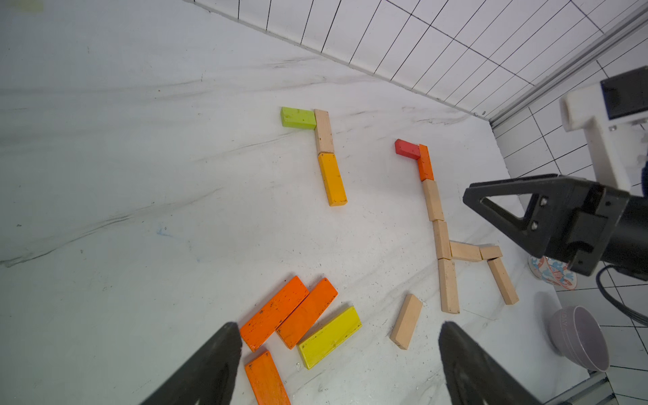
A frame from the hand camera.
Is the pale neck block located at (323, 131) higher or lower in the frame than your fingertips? The pale neck block located at (323, 131) is higher in the frame.
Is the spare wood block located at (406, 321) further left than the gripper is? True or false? false
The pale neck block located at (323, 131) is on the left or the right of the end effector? I'm going with left.
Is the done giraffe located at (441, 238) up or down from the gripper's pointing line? It's down.
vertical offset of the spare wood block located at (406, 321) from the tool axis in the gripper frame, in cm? The gripper should go 22.5cm down.
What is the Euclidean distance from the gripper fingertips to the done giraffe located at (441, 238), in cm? approx 41.8cm
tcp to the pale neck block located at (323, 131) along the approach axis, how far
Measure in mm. 367mm ahead.
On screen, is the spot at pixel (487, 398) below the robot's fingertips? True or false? True.
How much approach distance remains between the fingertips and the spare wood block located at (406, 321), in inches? 7.0in from the fingertips.
